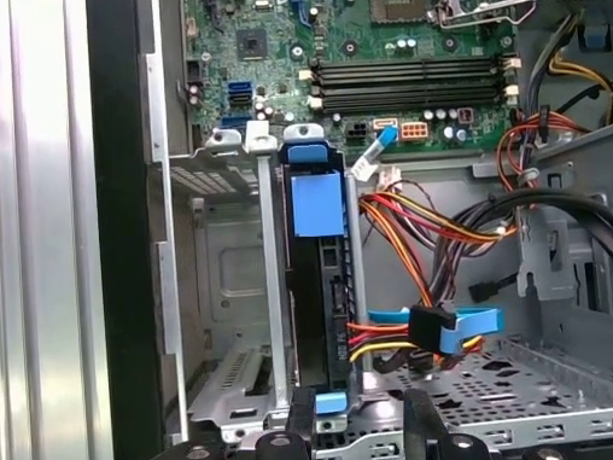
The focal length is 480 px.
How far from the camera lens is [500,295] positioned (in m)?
0.36

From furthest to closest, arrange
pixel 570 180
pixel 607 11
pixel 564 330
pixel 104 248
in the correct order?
pixel 607 11 → pixel 564 330 → pixel 570 180 → pixel 104 248

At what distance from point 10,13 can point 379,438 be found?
39.6 cm

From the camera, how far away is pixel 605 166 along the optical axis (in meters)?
0.26

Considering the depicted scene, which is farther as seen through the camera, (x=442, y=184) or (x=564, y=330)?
(x=442, y=184)

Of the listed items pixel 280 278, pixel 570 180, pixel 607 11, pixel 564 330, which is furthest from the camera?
pixel 607 11

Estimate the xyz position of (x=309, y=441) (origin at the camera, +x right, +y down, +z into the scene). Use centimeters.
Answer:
(0.1, 5.0, 11.3)

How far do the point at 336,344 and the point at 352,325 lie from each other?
0.01 m

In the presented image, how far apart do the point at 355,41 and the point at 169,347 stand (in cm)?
26.1

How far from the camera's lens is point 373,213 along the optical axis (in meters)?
0.30

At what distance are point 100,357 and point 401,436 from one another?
10.03 inches

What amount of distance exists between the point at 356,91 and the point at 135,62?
7.43 inches

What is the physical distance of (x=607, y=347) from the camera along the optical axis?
27.4 centimetres

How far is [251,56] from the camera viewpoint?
13.81 inches

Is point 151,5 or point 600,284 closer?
point 151,5

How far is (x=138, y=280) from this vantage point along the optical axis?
187mm

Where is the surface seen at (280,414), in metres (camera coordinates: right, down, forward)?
(-0.011, 0.078, 0.202)

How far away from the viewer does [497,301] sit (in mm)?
361

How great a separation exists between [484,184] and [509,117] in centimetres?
5.3

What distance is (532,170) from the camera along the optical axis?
0.32 metres

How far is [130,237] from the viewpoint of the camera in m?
0.19

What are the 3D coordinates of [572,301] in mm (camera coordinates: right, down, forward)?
(177, 47, 308)
